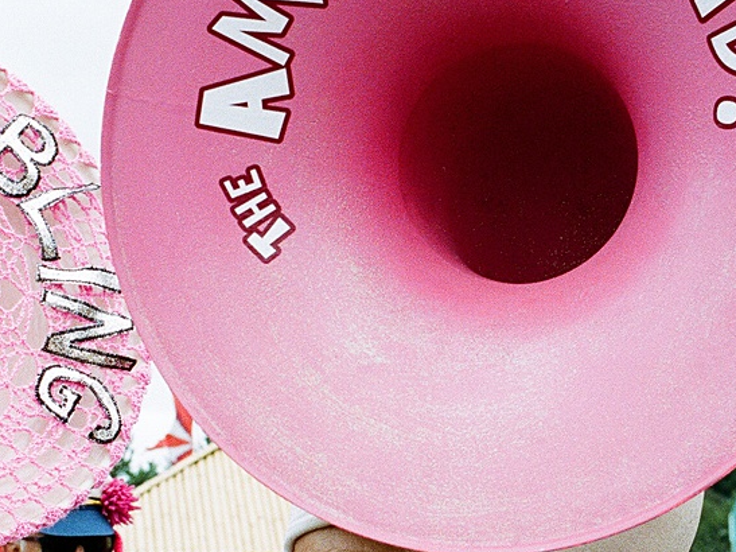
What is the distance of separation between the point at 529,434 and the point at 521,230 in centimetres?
40

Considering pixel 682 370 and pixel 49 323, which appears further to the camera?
pixel 49 323

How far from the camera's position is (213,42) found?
5.87ft

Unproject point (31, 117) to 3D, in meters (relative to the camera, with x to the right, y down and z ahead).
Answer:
(-0.51, -0.24, 2.29)

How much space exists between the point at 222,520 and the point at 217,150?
9541 mm

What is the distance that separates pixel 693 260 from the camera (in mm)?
1723

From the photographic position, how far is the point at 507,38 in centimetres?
193

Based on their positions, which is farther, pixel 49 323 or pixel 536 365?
pixel 49 323

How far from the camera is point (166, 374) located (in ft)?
5.65

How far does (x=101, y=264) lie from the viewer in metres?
2.27

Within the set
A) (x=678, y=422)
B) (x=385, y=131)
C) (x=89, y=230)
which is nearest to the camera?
(x=678, y=422)

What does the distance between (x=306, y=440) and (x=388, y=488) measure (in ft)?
0.36

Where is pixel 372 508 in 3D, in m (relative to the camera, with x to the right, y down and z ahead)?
(0.00, 0.25, 1.65)

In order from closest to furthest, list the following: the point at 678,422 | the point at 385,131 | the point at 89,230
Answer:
the point at 678,422 < the point at 385,131 < the point at 89,230

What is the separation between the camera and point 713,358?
1.65 meters

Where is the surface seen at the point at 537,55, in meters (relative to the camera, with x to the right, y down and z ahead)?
(0.21, -0.27, 1.94)

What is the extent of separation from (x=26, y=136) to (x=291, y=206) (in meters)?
0.61

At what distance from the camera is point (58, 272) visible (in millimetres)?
2241

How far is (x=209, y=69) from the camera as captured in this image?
5.88ft

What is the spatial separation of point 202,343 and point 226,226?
5.8 inches

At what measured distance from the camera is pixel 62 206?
89.5 inches

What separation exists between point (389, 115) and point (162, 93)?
0.31 metres

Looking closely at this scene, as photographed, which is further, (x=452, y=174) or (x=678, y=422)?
(x=452, y=174)
